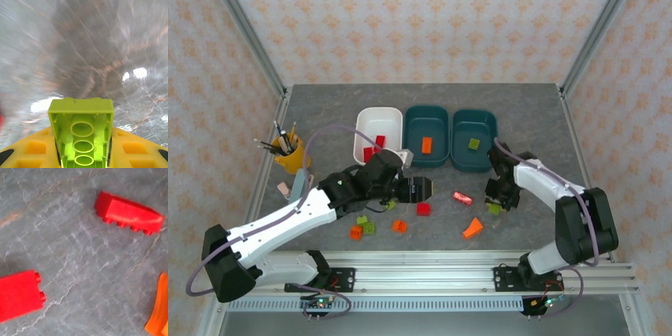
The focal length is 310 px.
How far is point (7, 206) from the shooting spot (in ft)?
0.92

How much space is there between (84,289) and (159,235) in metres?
0.11

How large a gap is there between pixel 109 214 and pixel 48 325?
0.11 meters

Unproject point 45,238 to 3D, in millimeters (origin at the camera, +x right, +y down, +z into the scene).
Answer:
(-34, -12, 292)

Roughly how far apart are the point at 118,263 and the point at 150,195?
3.53 inches

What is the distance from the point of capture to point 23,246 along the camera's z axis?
0.28 m

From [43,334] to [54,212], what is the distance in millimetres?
111

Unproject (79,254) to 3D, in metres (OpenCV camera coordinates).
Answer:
(-0.004, 0.002, 0.304)

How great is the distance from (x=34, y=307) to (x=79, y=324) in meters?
0.06

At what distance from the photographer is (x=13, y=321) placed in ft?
0.90

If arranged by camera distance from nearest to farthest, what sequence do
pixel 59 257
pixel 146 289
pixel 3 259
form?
pixel 3 259, pixel 59 257, pixel 146 289

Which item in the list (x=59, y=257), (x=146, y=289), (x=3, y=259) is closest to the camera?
(x=3, y=259)

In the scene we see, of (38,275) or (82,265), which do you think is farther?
(82,265)

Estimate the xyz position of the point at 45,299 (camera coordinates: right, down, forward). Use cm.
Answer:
(-3.0, 3.8, 26.0)

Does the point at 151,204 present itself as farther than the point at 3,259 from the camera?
Yes

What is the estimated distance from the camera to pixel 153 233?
0.34 m

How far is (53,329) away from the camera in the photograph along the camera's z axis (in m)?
0.29

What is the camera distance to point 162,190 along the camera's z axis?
35.6 centimetres

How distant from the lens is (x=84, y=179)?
314 millimetres

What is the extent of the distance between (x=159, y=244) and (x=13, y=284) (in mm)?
174

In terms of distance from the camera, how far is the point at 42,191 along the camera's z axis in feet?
0.97

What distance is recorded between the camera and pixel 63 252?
0.978 feet
